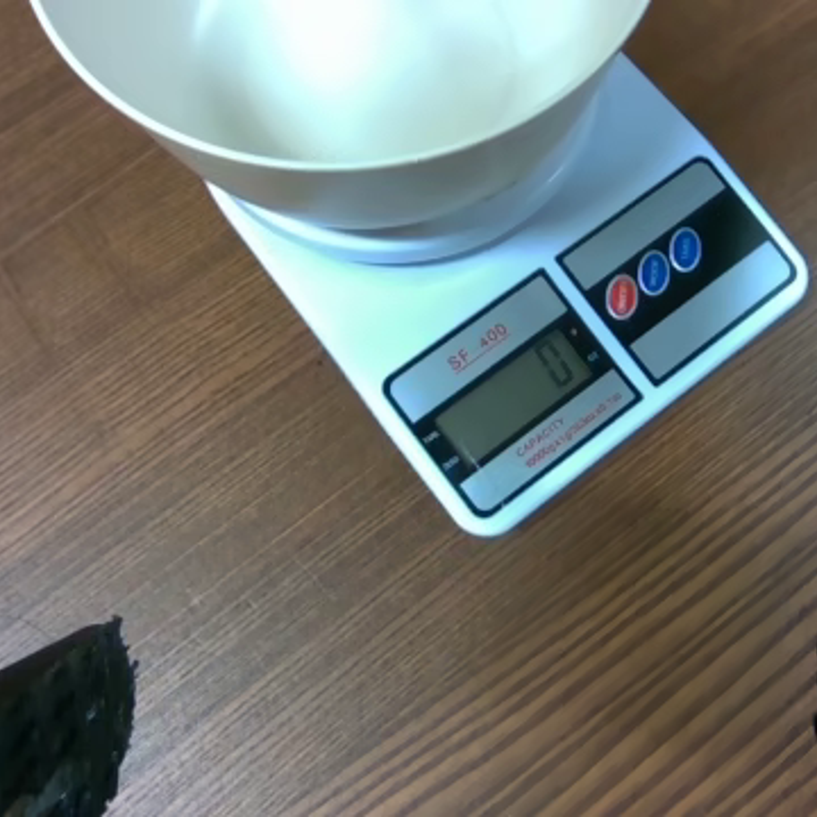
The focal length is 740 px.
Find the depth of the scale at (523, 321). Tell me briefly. 24.6 cm from the camera.
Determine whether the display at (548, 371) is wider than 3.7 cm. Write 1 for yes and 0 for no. 0
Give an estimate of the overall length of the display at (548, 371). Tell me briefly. I'd say 5.1 cm.
